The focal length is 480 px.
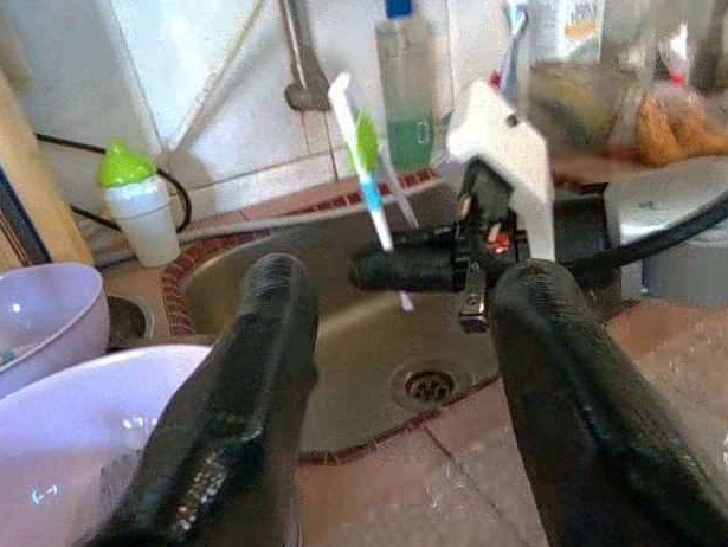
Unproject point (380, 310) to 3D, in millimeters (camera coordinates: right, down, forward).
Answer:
(20, 46, 588)

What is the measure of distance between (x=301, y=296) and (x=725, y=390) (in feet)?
0.75

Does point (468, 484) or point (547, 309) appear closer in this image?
point (547, 309)

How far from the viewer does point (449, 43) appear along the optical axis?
620 millimetres

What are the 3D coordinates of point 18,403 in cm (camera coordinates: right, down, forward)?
(-14.5, 5.4, 20.0)

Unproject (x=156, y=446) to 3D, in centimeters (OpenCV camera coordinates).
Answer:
(-2.6, 2.2, 6.0)

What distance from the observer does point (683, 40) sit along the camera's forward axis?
457mm

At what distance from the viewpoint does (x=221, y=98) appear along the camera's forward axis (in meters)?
0.52

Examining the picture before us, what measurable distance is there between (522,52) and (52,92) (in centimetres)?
50.6

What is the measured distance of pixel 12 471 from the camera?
7.31 inches

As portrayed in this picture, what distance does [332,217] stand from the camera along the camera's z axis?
20.43 inches

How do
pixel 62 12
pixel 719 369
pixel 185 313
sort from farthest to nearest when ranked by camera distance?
pixel 62 12, pixel 185 313, pixel 719 369

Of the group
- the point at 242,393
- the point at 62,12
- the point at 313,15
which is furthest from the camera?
the point at 313,15

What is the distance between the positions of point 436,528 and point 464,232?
122 mm

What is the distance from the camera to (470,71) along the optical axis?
25.45 inches

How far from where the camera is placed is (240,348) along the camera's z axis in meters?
0.07

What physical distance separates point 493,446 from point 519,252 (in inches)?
3.53

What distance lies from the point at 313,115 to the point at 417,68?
0.13 m

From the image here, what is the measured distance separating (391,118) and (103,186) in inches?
12.89

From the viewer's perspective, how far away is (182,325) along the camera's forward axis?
359 mm

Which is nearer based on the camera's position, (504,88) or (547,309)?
(547,309)

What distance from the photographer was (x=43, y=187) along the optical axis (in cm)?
35.0

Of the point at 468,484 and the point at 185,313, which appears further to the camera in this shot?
the point at 185,313
